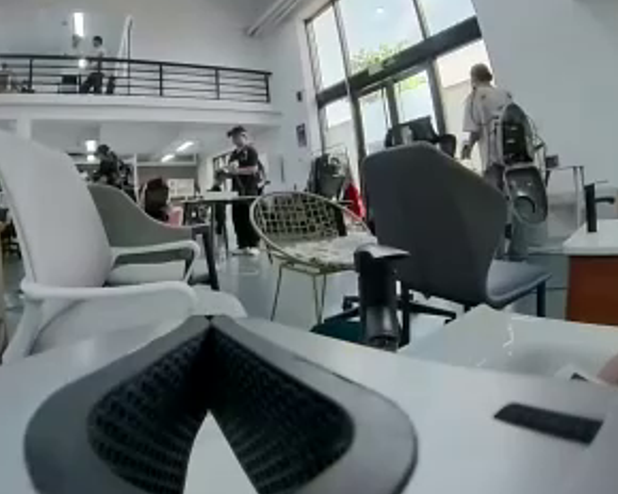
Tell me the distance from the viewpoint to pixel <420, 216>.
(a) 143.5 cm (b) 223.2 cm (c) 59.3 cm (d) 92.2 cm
(d) 92.2 cm

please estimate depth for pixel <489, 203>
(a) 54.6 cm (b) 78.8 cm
(b) 78.8 cm

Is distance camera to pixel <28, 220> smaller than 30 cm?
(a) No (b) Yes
(a) No

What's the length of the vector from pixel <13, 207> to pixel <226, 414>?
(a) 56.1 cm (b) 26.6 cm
(a) 56.1 cm

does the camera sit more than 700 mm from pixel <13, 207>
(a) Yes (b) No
(b) No

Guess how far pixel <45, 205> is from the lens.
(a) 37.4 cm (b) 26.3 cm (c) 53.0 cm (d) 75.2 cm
(c) 53.0 cm

